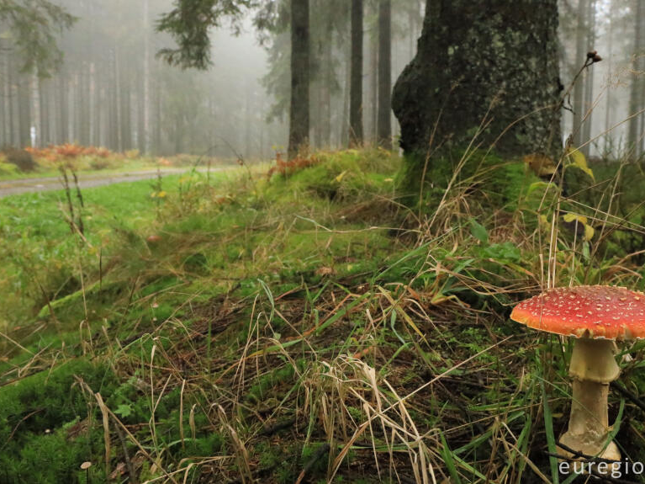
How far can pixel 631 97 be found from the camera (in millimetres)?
20694

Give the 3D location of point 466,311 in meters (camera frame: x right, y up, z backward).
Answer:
(0.61, -0.29, -1.81)

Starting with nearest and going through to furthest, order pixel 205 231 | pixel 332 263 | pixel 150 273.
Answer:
pixel 332 263 < pixel 150 273 < pixel 205 231

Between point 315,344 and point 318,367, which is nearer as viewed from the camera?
point 318,367

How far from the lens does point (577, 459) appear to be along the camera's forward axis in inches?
41.7

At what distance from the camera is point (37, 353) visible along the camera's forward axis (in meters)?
2.17

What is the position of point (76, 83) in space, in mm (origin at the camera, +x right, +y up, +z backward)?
(-24742, 16009, -45775)

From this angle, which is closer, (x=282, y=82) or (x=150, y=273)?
(x=150, y=273)

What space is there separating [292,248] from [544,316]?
2116 mm

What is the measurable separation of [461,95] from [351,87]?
348 inches

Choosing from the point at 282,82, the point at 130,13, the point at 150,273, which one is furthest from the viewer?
the point at 130,13

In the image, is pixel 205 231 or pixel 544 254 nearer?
pixel 544 254

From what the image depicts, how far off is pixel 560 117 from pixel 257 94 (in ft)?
217

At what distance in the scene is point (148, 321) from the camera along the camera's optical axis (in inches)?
91.0

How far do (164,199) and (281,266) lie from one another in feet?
12.3

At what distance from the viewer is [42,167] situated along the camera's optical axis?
62.5 feet

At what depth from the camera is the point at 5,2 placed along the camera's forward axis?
48.4 feet

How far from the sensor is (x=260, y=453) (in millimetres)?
1302

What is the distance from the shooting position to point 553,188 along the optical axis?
2.40 metres

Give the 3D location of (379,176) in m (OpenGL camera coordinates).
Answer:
(0.70, 0.79, -5.20)

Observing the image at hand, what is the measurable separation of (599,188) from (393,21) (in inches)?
896

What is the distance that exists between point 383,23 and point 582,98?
1230 centimetres

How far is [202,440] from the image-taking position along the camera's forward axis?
4.45 ft
